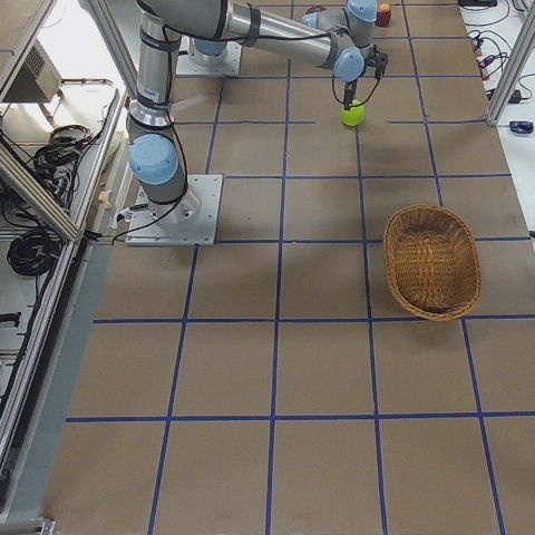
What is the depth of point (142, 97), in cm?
102.5
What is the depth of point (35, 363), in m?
1.711
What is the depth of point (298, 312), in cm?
107.5
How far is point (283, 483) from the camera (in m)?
0.882
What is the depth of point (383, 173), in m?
1.307
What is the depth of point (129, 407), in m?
0.957
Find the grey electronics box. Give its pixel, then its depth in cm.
(39, 80), 220.8 cm
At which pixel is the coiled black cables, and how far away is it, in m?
(31, 253), 1.988 m
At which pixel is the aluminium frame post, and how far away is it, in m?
(534, 23), 1.103 m
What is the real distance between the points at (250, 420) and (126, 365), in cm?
33.9
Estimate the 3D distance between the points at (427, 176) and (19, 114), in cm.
245.8
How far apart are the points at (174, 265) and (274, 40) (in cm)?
63.4
